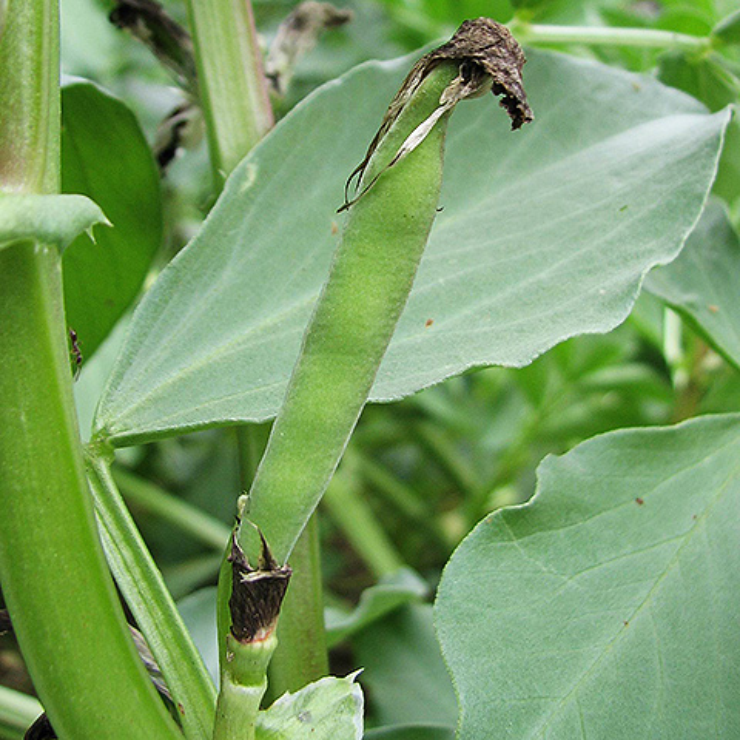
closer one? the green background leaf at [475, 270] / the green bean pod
the green bean pod
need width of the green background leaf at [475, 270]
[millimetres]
43 millimeters
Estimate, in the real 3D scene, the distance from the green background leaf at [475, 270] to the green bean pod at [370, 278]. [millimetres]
47 millimeters
